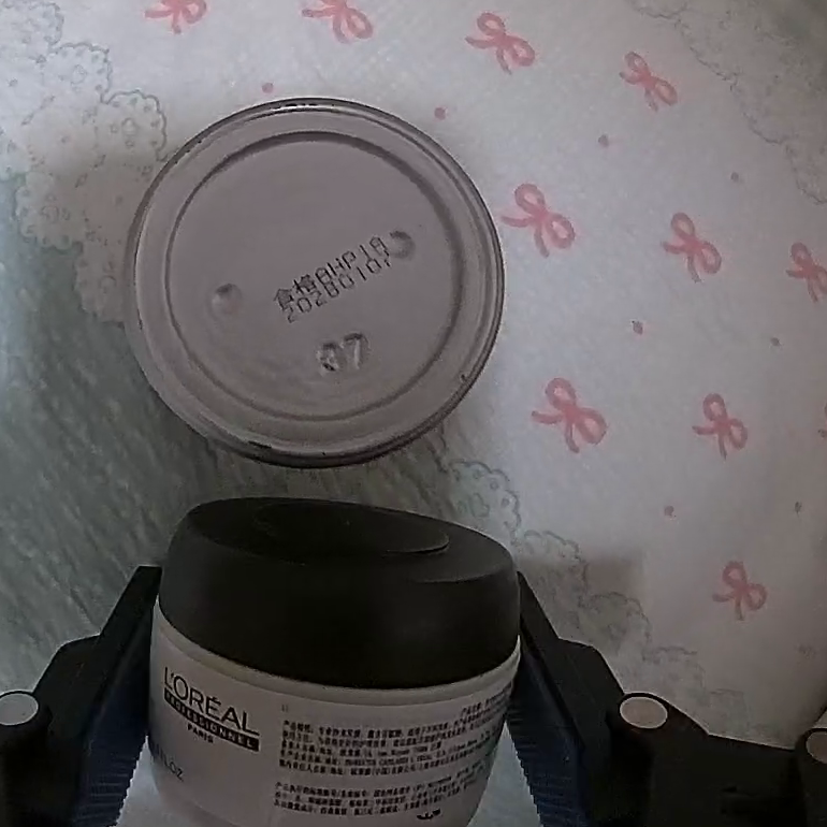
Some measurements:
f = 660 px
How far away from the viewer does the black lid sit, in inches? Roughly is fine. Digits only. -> 3
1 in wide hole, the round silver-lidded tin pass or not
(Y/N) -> N
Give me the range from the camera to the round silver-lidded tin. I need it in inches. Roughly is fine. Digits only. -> 3
